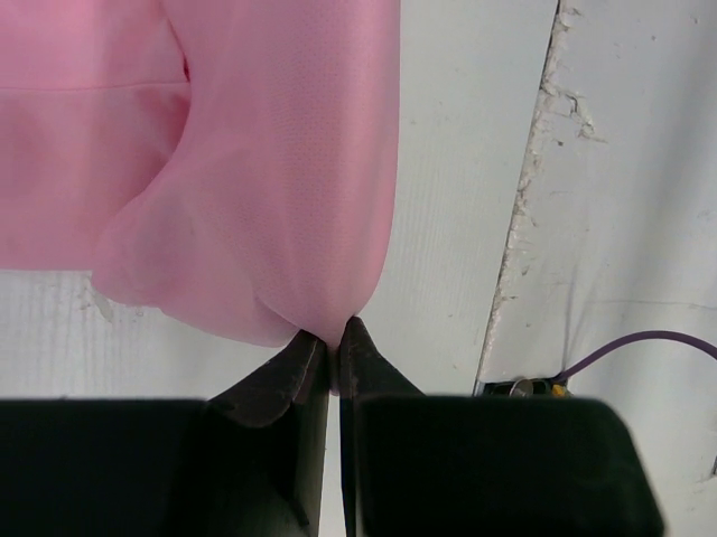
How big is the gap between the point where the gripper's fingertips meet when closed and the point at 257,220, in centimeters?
4.4

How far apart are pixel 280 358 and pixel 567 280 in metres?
0.370

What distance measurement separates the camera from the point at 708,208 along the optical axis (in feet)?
1.558

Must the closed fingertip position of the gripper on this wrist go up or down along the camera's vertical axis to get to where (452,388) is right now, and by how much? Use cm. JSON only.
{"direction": "down", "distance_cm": 8.0}

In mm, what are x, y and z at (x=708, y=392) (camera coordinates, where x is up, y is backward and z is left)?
(-156, -579, -475)

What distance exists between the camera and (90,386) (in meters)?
0.249

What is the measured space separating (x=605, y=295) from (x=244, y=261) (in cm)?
40.9

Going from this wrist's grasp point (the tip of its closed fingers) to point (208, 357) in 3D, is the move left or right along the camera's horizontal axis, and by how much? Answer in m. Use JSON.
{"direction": "left", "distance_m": 0.086}

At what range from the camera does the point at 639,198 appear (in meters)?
0.419

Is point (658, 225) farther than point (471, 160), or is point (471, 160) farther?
point (658, 225)

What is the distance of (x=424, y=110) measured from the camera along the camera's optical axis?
0.299m

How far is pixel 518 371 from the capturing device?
15.97 inches

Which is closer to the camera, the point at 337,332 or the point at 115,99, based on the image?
the point at 337,332

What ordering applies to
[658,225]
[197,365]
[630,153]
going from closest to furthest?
[197,365] < [630,153] < [658,225]

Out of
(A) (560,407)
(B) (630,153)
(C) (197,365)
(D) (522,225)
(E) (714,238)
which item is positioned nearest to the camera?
(A) (560,407)

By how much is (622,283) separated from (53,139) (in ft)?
1.594

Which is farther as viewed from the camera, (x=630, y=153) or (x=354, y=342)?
(x=630, y=153)

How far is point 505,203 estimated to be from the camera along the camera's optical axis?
0.349 meters

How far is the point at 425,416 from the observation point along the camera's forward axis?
41 millimetres

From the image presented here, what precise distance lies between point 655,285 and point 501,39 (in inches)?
12.86

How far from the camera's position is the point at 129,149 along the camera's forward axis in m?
0.220

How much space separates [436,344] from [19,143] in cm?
29.5

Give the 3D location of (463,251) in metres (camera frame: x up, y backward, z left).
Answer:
(0.019, -0.343, -0.086)

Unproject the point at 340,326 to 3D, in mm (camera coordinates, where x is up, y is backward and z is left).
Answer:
(-15, -131, 4)

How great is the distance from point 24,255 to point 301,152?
184mm

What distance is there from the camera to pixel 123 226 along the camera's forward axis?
8.16 inches

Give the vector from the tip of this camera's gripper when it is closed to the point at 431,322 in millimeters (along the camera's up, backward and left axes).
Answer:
(-21, -198, -67)
